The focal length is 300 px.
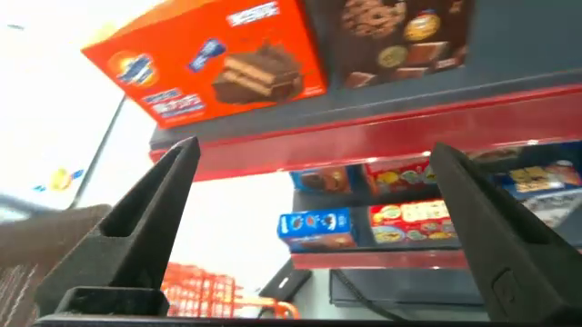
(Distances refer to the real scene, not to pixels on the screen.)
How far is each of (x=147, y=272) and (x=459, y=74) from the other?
0.607ft

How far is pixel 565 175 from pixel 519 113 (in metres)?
0.222

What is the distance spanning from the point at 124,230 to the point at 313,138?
13.8cm

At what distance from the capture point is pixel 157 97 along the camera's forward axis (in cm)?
21.7

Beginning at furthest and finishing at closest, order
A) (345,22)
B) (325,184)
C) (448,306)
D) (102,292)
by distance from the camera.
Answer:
1. (448,306)
2. (325,184)
3. (345,22)
4. (102,292)

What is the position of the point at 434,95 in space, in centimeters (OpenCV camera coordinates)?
(8.3, -4.2, 17.4)

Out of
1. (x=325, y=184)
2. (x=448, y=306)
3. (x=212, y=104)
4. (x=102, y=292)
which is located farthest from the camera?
(x=448, y=306)

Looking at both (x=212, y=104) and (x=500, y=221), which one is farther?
(x=212, y=104)

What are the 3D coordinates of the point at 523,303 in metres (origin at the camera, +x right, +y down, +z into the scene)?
(0.057, 0.033, 0.074)

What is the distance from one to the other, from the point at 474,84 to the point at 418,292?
695 millimetres

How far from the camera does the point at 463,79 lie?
0.172 meters

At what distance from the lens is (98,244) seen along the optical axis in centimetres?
7.5

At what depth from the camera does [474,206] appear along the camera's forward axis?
0.094 meters

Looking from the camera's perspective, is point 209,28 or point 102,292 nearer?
point 102,292

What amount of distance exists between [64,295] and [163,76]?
168mm

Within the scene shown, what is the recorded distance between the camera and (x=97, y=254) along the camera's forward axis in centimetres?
7.3

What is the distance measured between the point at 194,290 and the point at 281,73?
1.195ft

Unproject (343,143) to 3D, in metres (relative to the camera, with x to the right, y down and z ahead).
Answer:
(0.035, -0.016, 0.201)

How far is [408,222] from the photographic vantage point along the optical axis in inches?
15.74

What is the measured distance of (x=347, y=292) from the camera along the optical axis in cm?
77.1

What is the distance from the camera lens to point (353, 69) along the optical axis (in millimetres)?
182

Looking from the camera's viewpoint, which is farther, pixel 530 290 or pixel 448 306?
pixel 448 306

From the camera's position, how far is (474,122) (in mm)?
173
